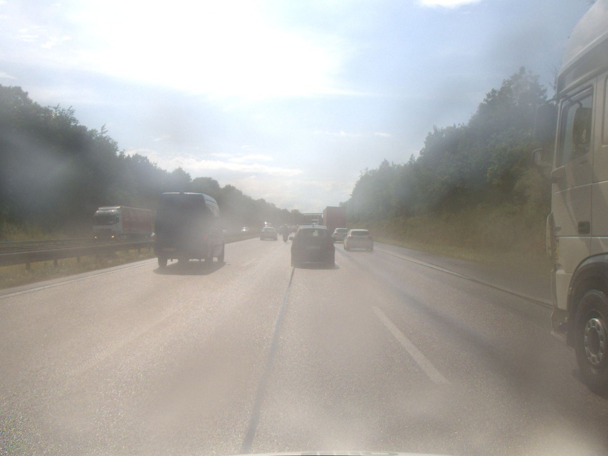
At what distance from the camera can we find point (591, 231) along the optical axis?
19.7 feet

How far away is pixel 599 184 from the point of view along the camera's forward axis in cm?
587

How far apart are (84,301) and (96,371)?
6179 mm

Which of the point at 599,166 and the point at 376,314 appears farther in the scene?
the point at 376,314

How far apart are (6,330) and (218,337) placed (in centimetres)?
305

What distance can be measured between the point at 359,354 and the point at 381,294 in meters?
7.02

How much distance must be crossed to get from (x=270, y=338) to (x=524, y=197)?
122 feet

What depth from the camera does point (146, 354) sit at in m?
7.26

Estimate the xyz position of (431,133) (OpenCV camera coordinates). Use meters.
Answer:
(15.70, -11.00, 74.92)

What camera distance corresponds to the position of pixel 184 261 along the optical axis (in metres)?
22.2

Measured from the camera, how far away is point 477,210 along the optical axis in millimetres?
51958

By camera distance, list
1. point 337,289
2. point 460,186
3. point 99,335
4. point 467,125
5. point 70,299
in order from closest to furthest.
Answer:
point 99,335
point 70,299
point 337,289
point 460,186
point 467,125

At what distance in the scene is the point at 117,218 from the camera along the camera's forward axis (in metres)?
70.8

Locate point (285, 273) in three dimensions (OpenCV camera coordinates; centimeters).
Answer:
(-60, 142, 2025)

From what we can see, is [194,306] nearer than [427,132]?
Yes

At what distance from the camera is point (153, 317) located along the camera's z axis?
1035 cm

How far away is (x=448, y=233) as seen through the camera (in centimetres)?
5248

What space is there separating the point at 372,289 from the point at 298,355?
8126mm

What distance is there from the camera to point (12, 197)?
75025 mm

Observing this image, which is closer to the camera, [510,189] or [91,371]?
[91,371]

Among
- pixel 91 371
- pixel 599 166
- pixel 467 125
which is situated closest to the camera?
pixel 599 166

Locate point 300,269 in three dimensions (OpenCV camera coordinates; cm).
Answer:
(-11, 143, 2230)

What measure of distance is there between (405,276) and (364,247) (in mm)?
20498
